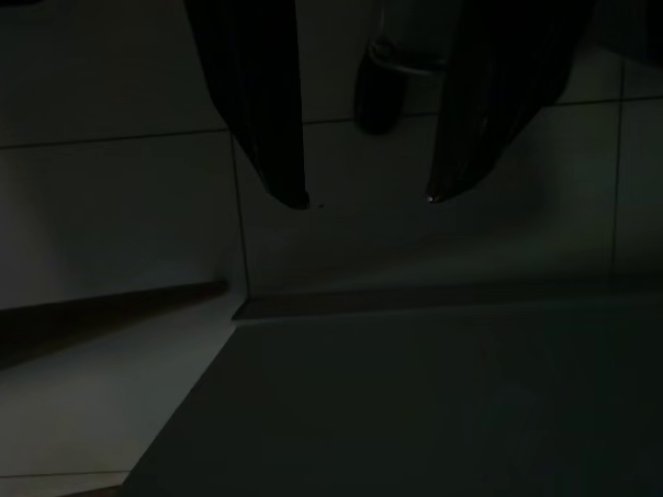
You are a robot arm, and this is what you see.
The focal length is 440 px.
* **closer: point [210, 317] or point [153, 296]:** point [153, 296]
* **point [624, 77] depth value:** 637 millimeters
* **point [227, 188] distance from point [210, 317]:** 218 millimeters
